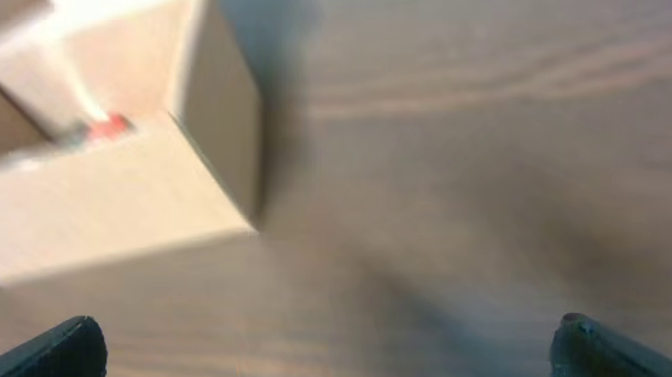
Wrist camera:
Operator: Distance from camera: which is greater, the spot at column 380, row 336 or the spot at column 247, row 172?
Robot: The spot at column 247, row 172.
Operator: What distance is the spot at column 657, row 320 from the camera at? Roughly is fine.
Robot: 0.20 meters.
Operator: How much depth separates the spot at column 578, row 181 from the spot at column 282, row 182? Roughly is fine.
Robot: 0.05 meters.
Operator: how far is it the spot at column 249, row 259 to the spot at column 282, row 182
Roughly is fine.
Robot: 0.06 meters.
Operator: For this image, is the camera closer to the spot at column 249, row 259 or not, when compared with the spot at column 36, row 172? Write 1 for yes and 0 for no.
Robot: 0
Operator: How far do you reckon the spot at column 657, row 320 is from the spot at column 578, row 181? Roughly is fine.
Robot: 0.08 meters.
